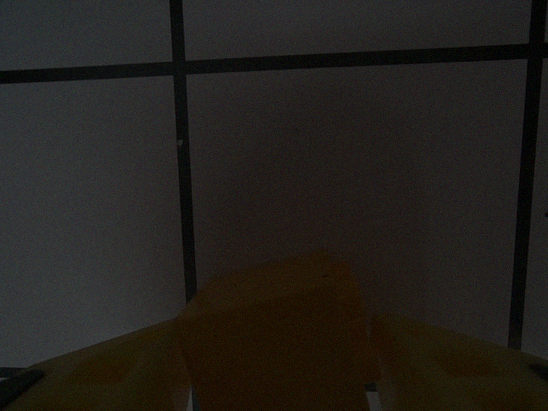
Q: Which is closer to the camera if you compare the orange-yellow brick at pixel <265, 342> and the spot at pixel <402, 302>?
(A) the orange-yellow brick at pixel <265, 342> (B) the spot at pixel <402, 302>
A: (A)
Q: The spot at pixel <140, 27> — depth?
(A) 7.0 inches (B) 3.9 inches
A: (B)
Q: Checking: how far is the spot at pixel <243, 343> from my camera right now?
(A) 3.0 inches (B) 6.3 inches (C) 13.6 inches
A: (A)
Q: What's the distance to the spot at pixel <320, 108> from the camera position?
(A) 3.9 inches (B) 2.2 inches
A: (A)
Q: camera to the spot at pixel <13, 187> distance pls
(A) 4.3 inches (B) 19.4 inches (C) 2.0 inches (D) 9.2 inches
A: (A)
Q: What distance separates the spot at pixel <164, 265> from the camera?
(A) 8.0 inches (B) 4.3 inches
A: (B)
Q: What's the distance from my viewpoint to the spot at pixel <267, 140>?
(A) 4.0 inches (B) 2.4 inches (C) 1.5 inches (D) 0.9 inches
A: (A)
